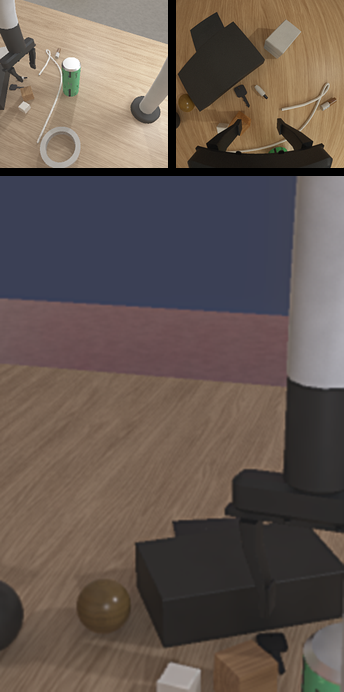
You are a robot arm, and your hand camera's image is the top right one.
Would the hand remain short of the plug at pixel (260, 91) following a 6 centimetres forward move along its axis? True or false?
false

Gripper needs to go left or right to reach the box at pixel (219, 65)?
The box at pixel (219, 65)? left.

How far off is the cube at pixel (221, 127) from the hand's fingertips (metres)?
0.093 metres, roughly.

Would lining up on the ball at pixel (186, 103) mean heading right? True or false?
false

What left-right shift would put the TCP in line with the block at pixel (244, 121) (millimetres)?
Just about 27 millimetres left.

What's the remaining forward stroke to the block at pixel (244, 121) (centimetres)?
Something like 2.9 centimetres.

